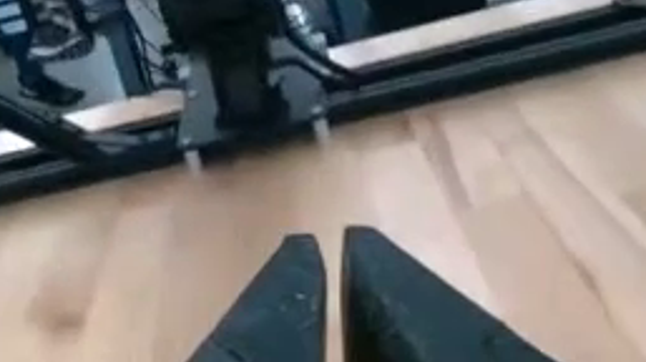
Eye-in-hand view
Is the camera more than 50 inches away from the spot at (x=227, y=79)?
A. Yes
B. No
B
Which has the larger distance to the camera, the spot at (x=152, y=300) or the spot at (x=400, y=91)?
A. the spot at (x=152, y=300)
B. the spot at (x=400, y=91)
B
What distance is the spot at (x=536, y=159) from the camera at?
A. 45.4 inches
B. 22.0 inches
B
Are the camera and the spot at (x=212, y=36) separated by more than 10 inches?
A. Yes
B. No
A
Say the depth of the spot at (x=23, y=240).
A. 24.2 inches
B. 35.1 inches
A
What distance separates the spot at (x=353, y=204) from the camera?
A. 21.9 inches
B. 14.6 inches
A
